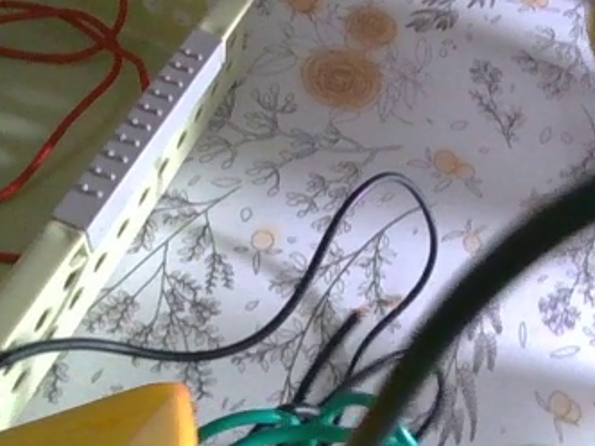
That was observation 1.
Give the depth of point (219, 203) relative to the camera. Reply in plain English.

Its depth is about 11.5 inches.

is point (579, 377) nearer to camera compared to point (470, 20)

Yes

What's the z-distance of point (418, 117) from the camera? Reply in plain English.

It's about 12.9 inches away.

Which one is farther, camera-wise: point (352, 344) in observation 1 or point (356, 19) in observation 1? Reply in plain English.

I think point (356, 19) in observation 1.

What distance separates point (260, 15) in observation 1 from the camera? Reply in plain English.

Depth: 13.7 inches.

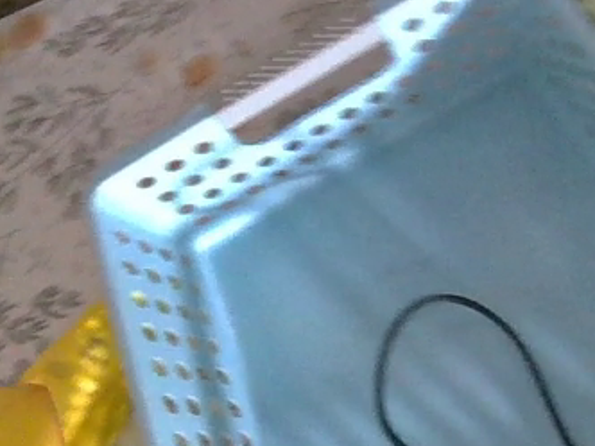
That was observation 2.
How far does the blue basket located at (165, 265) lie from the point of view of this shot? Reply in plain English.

Around 12.8 inches.

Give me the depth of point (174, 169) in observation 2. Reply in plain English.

12.2 inches or so.

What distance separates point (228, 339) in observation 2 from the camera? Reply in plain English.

13.5 inches or so.

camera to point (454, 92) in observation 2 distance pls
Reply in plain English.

Somewhere near 13.0 inches.

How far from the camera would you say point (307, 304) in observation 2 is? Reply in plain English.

Approximately 13.2 inches.

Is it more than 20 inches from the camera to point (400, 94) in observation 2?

No

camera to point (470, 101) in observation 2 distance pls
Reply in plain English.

I'd estimate 13.1 inches.

